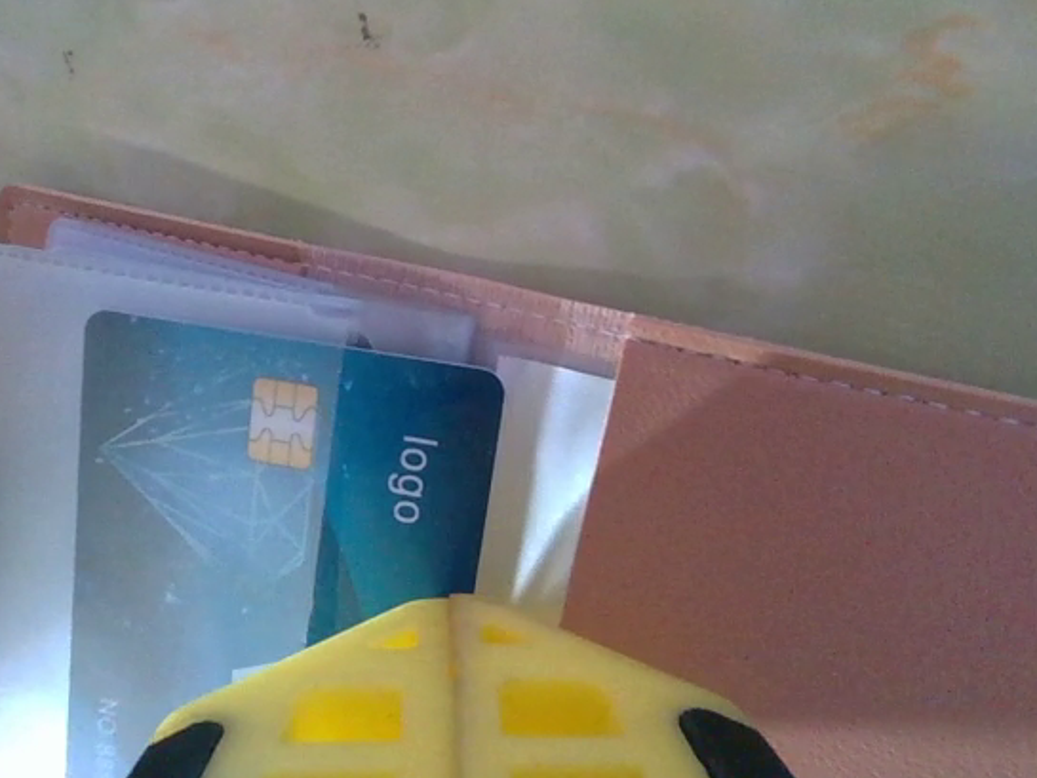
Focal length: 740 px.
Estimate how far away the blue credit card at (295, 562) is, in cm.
9.9
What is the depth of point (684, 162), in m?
0.086
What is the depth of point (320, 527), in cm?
9.4
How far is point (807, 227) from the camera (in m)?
0.083
